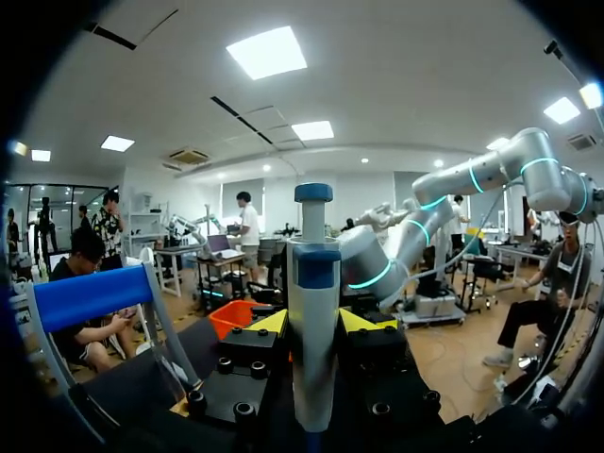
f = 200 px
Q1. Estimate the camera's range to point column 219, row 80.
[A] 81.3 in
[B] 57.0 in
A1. B

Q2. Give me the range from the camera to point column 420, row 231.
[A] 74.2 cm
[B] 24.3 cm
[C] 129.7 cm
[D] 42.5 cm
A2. D

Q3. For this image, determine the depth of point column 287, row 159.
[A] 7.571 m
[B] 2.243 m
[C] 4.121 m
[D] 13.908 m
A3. C

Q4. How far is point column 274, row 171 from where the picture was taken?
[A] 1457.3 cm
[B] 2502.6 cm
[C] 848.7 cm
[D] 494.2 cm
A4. D

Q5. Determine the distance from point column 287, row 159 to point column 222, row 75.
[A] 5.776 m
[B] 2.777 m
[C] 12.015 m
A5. B

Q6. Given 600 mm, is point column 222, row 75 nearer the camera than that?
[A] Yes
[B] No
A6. B

